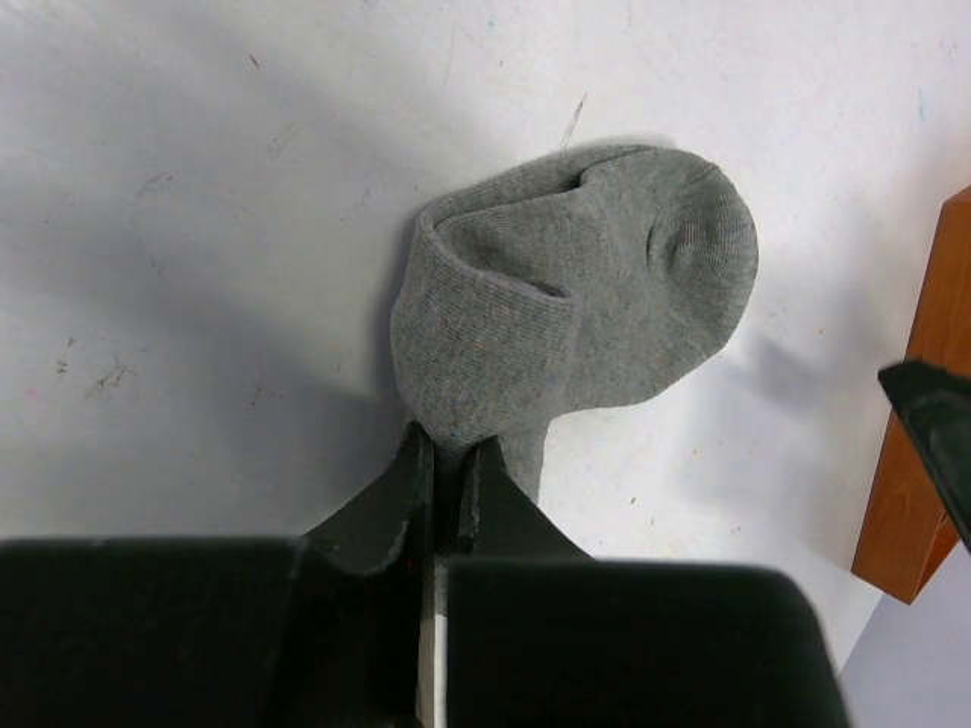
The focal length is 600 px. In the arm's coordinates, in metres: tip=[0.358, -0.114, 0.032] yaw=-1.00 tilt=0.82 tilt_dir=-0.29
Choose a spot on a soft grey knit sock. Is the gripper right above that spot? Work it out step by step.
Soft grey knit sock: pixel (518, 349)
Spot straight below the gripper: (409, 405)
Gap right in the image ≈ 0.004 m
Gap up in the image ≈ 0.027 m
Image right, in the arm's axes = (cos(yaw), sin(yaw)) = (cos(-1.00), sin(-1.00)) = (0.540, -0.841)
Image up, in the arm's axes = (-sin(yaw), cos(yaw)) = (0.841, 0.540)
Move = gap right × image right + gap up × image up = 0.004 × (0.540, -0.841) + 0.027 × (0.841, 0.540) = (0.025, 0.011) m
Target = tip + move = (0.358, -0.114) + (0.025, 0.011) = (0.383, -0.103) m
Length of the move = √(0.025² + 0.011²) = 0.027 m
Lined up (within 0.02 m)? 0.027 ≥ 0.02, so no
